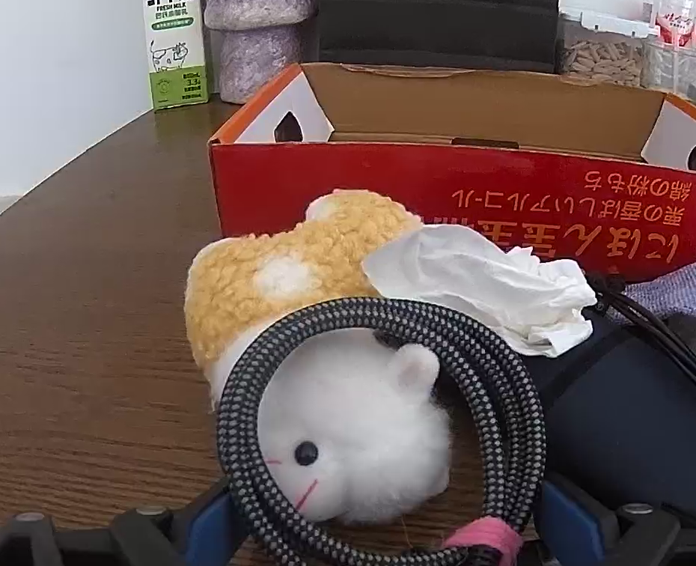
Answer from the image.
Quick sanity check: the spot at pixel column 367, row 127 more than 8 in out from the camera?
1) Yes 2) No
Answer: 1
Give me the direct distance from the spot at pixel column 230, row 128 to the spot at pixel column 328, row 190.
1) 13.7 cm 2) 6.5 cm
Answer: 2
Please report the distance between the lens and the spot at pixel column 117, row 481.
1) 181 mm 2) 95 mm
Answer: 1
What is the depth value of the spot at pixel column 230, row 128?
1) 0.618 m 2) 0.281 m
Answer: 2
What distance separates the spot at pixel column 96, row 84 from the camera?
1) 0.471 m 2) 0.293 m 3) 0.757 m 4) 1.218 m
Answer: 3
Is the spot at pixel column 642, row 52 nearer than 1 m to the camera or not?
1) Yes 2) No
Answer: 1
